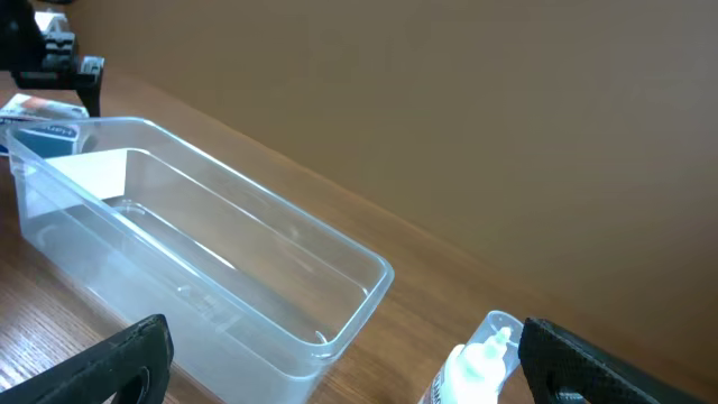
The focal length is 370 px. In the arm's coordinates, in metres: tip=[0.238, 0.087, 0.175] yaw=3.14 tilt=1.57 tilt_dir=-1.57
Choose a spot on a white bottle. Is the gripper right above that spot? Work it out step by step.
White bottle: at (482, 363)
Spot straight below the gripper: below the picture
Gap right in the picture ≈ 0.111 m
Gap up in the picture ≈ 0.088 m
Picture right, in the arm's axes = (cos(yaw), sin(yaw)) = (cos(3.14), sin(3.14)) = (-1.000, 0.002)
Picture up, in the arm's axes = (-sin(yaw), cos(yaw)) = (-0.002, -1.000)
Move = gap right × picture right + gap up × picture up = 0.111 × (-1.000, 0.002) + 0.088 × (-0.002, -1.000) = (-0.111, -0.088) m
New position = tip + move = (0.238, 0.087) + (-0.111, -0.088) = (0.127, -0.001) m
Distance to move = √((-0.111)² + (-0.088)²) = 0.142 m
Lined up (within 0.02 m)? 0.142 ≥ 0.02, so no
